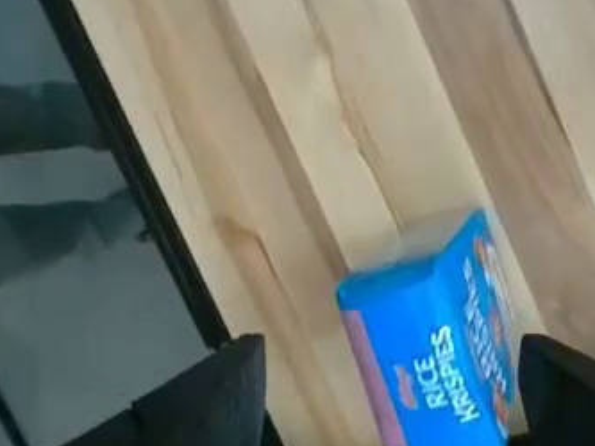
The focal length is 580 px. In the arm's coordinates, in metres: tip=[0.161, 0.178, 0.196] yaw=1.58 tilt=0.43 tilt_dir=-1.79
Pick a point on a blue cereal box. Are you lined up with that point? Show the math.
Blue cereal box: at (426, 313)
Spot straight below the gripper: (526, 199)
Error right in the picture ~ -0.014 m
Error up in the picture ~ -0.018 m
Picture right, in the arm's axes = (cos(yaw), sin(yaw)) = (cos(1.58), sin(1.58)) = (-0.009, 1.000)
Picture up, in the arm's axes = (-sin(yaw), cos(yaw)) = (-1.000, -0.009)
Move = error right * picture right + error up * picture up = -0.014 * (-0.009, 1.000) + (-0.018) * (-1.000, -0.009) = (0.018, -0.014) m
Target = tip + move = (0.161, 0.178) + (0.018, -0.014) = (0.179, 0.164) m
Length of the move = sqrt(0.018**2 + (-0.014)**2) = 0.023 m
Lined up (within 0.02 m)? 0.023 >= 0.02, so no
